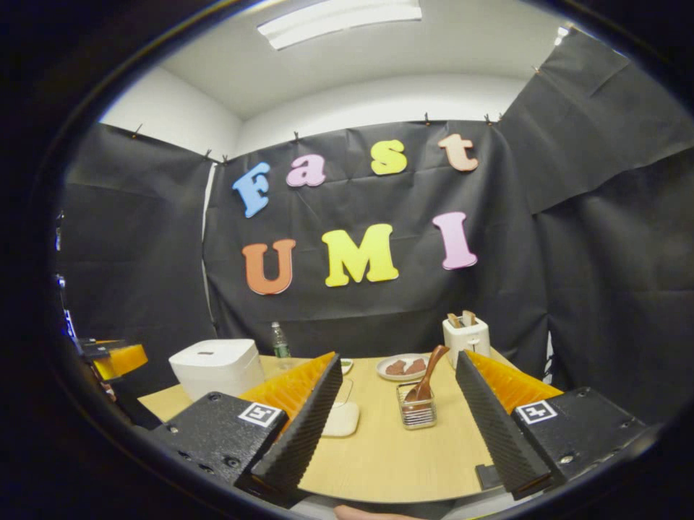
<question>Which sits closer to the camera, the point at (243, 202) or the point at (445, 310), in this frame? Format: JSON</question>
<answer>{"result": "point at (445, 310)"}</answer>
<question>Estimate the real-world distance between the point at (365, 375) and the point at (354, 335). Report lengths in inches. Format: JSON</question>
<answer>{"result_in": 15.2}</answer>
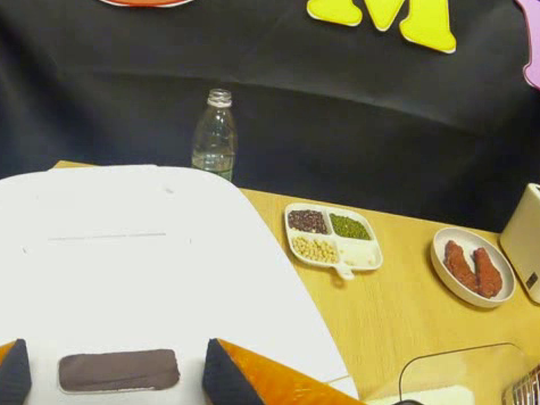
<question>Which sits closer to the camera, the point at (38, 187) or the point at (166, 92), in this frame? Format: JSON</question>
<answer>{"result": "point at (38, 187)"}</answer>
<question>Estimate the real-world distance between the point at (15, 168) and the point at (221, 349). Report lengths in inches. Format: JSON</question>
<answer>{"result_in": 31.6}</answer>
